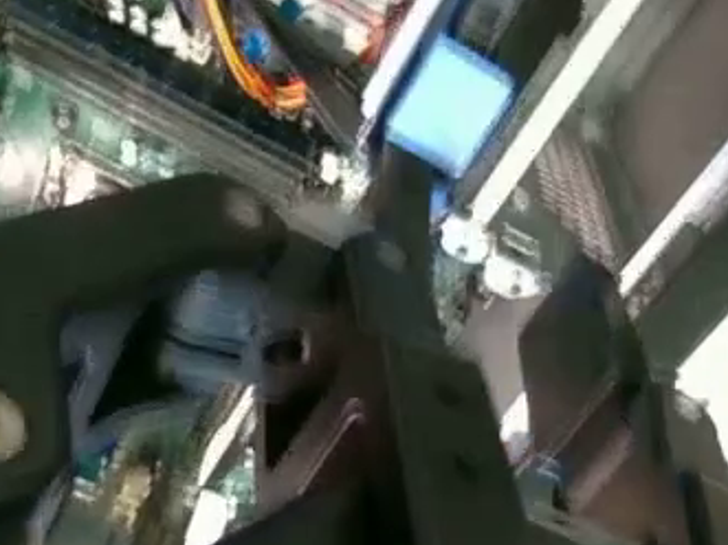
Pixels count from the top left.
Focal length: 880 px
Compute the depth of the spot at pixel (190, 97) in camera coordinates. [m] Format: JSON
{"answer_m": 0.347}
Identify whichever of the spot at pixel (447, 207) and the spot at pixel (150, 365) lies farther from the camera. Format: JSON
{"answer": "spot at pixel (447, 207)"}
depth of the spot at pixel (331, 280)
[m] Format: JSON
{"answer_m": 0.115}
How much distance separates the camera from the spot at pixel (60, 460)? [m] Format: JSON
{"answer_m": 0.071}
Depth of the spot at pixel (106, 267) from the viewer? [m] Format: JSON
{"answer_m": 0.092}
